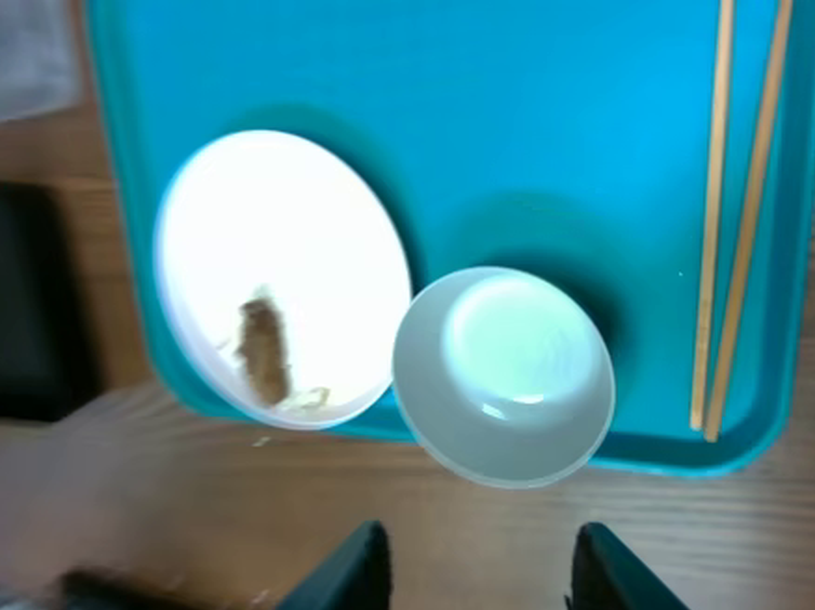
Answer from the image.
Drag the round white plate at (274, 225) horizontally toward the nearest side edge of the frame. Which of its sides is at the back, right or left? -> Right
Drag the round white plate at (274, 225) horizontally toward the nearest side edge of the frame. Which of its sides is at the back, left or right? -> Right
